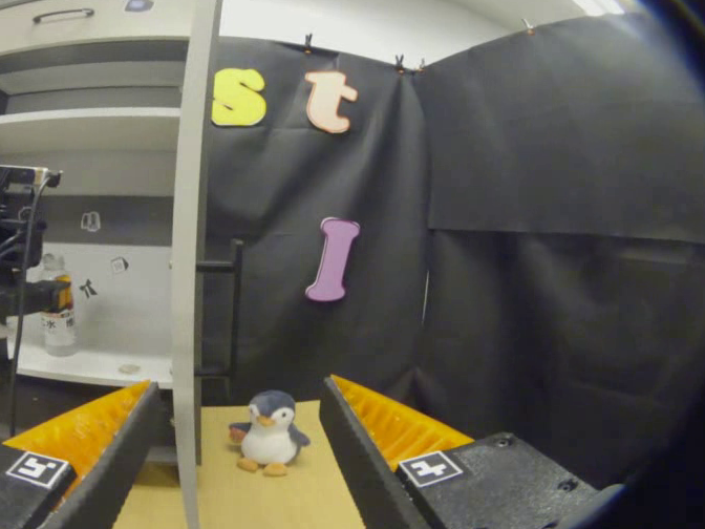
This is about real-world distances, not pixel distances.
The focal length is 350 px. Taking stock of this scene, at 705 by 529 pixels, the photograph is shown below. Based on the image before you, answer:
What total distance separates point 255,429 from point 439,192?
38.17 inches

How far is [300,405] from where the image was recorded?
3.156 feet

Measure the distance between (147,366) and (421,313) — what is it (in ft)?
3.098

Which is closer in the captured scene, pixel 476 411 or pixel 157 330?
pixel 157 330

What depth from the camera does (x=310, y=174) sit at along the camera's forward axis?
0.964m

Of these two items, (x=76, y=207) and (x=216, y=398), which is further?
(x=216, y=398)

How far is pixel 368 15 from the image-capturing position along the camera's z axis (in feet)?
3.496

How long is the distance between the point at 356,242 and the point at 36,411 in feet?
3.315

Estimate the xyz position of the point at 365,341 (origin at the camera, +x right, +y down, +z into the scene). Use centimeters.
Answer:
(5.5, 28.9, 110.8)

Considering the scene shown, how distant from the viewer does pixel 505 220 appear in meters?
0.929

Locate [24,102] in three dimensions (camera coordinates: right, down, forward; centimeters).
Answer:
(-66.1, -41.8, 37.2)

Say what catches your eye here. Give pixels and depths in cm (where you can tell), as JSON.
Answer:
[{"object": "toy penguin", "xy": [270, 432], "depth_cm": 62.6}, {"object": "black handle", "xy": [233, 309]}]

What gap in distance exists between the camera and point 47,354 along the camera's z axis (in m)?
0.354

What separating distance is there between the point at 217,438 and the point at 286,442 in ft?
0.736

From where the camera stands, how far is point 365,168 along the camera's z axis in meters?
1.027

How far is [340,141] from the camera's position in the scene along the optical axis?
100.6 cm

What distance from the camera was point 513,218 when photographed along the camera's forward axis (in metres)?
0.905

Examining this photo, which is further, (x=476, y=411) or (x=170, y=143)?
(x=476, y=411)
